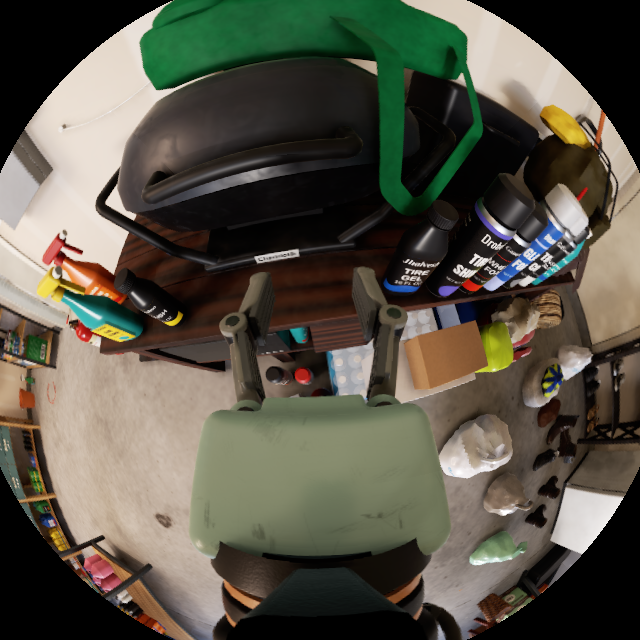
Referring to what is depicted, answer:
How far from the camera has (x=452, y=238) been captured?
256 millimetres

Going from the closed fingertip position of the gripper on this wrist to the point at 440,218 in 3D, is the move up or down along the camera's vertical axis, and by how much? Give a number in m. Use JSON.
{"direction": "up", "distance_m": 0.090}

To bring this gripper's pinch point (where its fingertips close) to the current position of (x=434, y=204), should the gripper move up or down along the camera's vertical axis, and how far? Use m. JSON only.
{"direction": "up", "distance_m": 0.108}

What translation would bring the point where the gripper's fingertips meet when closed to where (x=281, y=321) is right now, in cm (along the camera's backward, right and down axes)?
(-20.8, -5.8, 1.9)

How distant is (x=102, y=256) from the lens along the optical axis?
633 millimetres

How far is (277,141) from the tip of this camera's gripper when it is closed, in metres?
0.177

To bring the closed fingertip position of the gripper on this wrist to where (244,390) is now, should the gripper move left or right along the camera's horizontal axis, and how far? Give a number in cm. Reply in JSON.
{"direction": "left", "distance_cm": 2.6}

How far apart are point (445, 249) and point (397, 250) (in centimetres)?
6.6

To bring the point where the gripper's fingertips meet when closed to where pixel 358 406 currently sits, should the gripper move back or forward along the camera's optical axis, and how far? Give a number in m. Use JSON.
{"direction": "back", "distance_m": 0.076}

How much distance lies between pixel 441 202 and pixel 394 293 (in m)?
0.183

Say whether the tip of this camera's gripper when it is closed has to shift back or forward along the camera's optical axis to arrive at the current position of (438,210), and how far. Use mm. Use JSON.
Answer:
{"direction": "forward", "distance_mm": 44}

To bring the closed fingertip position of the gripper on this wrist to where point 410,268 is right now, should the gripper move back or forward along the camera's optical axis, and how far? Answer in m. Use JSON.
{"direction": "forward", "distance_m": 0.132}

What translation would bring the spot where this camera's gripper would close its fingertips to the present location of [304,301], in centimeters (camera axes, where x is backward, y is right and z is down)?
(-21.8, -2.1, -1.5)

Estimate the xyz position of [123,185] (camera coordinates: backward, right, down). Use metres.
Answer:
(-0.166, -0.284, -0.195)

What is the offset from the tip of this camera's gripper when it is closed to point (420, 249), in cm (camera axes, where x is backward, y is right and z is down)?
(-9.3, 12.7, -6.9)

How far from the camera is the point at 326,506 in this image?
0.036 meters

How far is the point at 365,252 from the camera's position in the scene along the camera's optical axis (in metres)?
0.384

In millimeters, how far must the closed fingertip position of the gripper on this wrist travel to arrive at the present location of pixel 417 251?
171

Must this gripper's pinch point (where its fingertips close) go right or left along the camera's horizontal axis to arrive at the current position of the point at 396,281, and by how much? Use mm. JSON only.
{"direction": "right", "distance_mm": 122}

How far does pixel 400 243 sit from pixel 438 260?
0.056m
